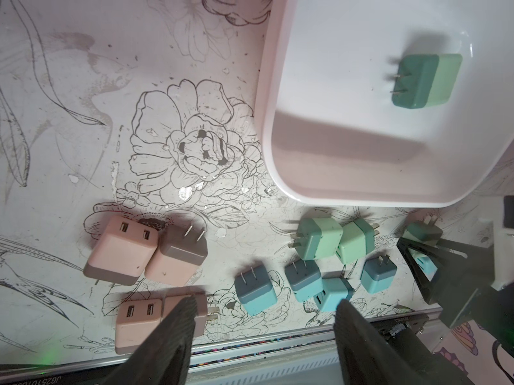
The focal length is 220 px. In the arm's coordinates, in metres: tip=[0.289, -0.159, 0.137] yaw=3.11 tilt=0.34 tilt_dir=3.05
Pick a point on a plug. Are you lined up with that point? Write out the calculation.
Plug: at (123, 250)
Where the gripper would land: (221, 182)
Offset right in the picture: about -0.084 m
Offset up in the picture: about -0.033 m
Picture right, in the arm's axes = (cos(yaw), sin(yaw)) = (cos(3.11), sin(3.11)) = (-1.000, 0.032)
Picture up, in the arm's axes = (-sin(yaw), cos(yaw)) = (-0.032, -1.000)
Move = offset right * picture right + offset up * picture up = -0.084 * (-1.000, 0.032) + (-0.033) * (-0.032, -1.000) = (0.085, 0.030) m
Goal = tip + move = (0.289, -0.159) + (0.085, 0.030) = (0.374, -0.129) m
Distance to move = sqrt(0.085^2 + 0.030^2) = 0.090 m
Lined up (within 0.02 m)? 0.090 >= 0.02, so no
